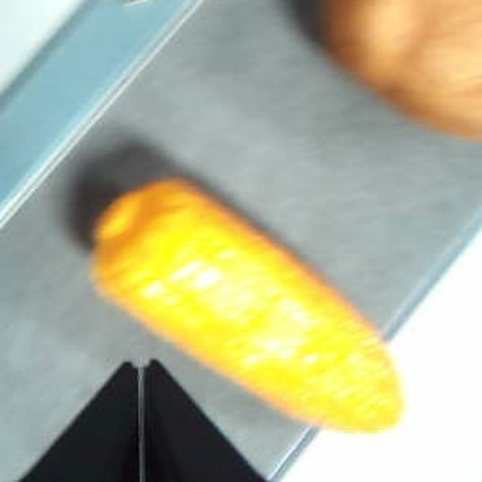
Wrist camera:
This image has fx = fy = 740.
What length does the corn cob have? Reply in plain English.
Answer:
It comes to about 12.1 cm.
Can you estimate how wide the corn cob actually is? Reply in plain English.
Answer:
My estimate is 4.4 cm.
I'd like the distance from the camera to the sweet potato. Reply in plain English.
Answer:
21.7 cm.
What is the distance between the camera and the corn cob? Reply in plain English.
Answer:
The corn cob sits about 22.6 cm away.
Compute the norm of the vector from the corn cob at (245, 306) to the sweet potato at (463, 33). Reply in plain English.
Answer:
Roughly 10.3 cm in a straight line.
